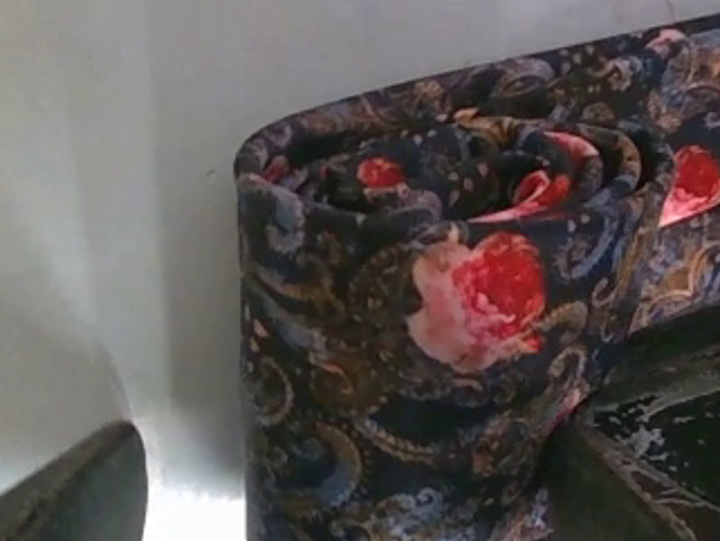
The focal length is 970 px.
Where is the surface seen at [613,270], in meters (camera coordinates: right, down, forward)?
(0.033, 0.000, 0.125)

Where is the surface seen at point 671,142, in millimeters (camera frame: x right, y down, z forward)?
(56, -23, 175)

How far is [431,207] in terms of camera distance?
13.0 centimetres

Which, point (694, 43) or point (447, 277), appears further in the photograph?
point (694, 43)

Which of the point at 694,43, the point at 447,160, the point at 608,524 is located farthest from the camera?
the point at 694,43

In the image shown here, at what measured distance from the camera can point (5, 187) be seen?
0.433ft

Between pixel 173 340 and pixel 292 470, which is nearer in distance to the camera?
pixel 292 470

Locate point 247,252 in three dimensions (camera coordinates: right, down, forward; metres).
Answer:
(-0.015, -0.002, 0.126)

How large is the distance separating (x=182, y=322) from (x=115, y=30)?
1.75 inches

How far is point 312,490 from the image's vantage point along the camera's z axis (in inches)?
5.02

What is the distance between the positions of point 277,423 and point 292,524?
0.047ft

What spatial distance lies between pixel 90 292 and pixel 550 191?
68 mm

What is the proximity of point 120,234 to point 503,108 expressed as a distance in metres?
0.065

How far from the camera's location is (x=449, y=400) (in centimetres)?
12.0

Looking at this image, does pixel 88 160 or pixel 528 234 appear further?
pixel 88 160

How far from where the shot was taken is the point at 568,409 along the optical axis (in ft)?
0.443

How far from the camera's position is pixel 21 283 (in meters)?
0.137

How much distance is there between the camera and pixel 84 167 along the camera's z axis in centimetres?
13.7

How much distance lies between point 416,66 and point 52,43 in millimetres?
57

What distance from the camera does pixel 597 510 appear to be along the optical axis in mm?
114

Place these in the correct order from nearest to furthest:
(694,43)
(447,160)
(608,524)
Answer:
1. (608,524)
2. (447,160)
3. (694,43)

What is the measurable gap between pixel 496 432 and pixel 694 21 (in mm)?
95

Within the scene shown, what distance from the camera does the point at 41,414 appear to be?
0.143 metres
